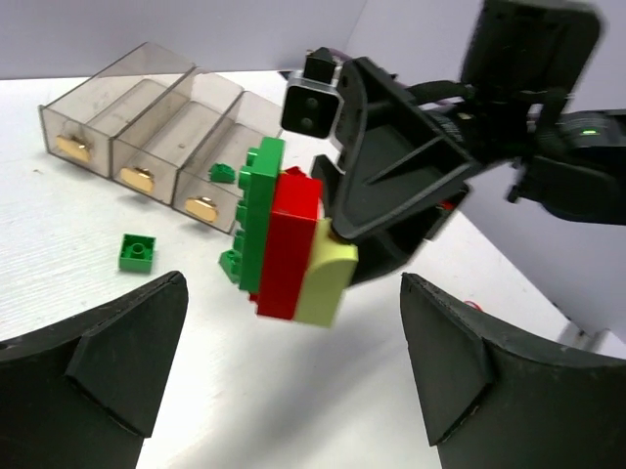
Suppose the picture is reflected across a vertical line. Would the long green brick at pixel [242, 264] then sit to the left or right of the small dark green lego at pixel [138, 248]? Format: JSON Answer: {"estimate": "left"}
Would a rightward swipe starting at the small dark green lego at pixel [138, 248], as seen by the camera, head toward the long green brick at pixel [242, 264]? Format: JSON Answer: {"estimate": "yes"}
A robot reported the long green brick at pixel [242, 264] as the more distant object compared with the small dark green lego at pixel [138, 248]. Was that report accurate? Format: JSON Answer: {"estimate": "no"}
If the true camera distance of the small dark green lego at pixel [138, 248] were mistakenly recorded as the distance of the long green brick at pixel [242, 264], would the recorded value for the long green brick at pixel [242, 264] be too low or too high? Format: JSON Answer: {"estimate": "too high"}
